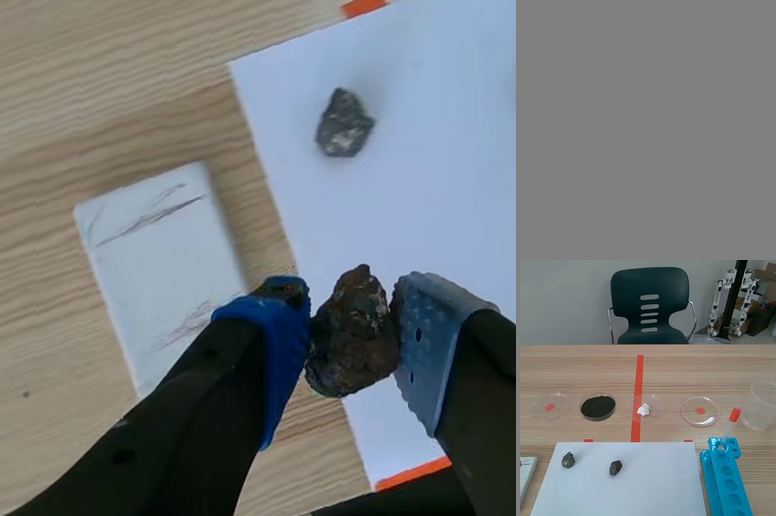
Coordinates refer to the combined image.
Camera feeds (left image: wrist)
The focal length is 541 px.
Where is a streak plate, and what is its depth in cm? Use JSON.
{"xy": [155, 267], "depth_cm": 23.6}
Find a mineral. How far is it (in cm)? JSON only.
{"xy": [352, 332], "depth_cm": 12.8}
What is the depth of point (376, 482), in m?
0.252
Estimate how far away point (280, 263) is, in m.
0.248
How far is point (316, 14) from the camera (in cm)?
24.4
